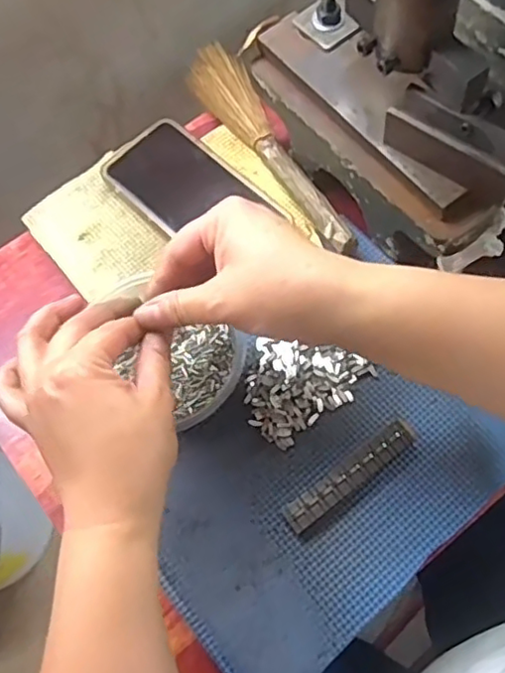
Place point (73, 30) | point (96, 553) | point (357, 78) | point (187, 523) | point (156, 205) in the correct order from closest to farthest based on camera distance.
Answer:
point (96, 553) → point (187, 523) → point (357, 78) → point (156, 205) → point (73, 30)

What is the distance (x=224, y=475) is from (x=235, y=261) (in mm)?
162

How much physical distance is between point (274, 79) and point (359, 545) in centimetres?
33.7

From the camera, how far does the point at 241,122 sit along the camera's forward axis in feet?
1.74

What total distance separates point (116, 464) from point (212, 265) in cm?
11.7

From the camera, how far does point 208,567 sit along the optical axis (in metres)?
0.39

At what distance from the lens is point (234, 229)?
1.060ft

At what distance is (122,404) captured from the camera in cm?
30.9

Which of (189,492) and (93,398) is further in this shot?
(189,492)

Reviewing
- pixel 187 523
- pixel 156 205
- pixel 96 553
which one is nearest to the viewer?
pixel 96 553

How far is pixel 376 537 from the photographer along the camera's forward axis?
388mm

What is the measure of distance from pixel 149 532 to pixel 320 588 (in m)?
0.14

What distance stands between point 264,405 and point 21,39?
41.6cm

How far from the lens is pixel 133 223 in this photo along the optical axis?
1.675 ft

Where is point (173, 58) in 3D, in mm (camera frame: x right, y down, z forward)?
(-80, -282, 671)

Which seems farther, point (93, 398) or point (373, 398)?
point (373, 398)

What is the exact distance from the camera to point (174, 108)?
70.6 centimetres

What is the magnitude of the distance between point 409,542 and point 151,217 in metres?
0.31

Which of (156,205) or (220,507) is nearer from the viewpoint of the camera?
(220,507)

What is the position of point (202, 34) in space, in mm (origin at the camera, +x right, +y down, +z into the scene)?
(-49, -307, 671)

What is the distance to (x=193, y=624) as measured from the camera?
37.8cm

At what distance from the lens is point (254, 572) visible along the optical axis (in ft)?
1.27

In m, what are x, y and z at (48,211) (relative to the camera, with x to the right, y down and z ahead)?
(-0.167, -0.100, 0.532)
